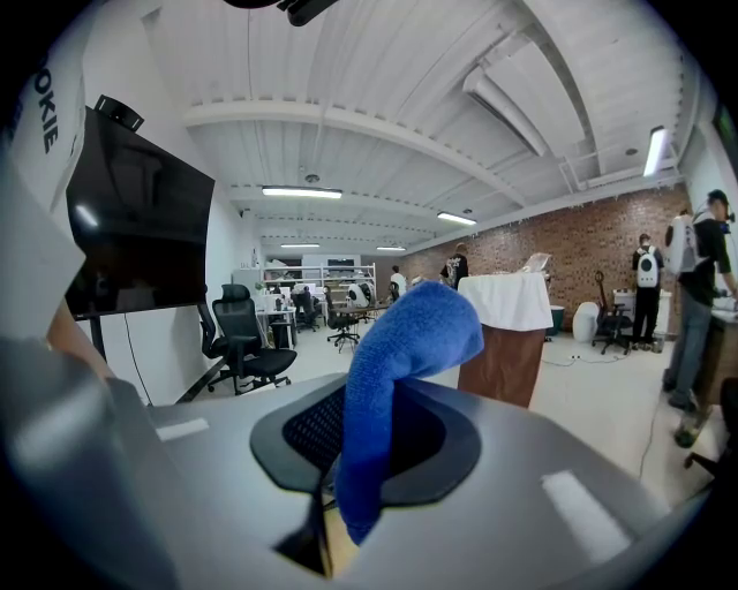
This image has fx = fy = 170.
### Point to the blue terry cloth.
[392, 358]

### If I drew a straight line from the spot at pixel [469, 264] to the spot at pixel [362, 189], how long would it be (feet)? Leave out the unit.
10.8

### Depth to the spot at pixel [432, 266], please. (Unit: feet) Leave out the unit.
17.3

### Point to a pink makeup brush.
No pink makeup brush in this image.

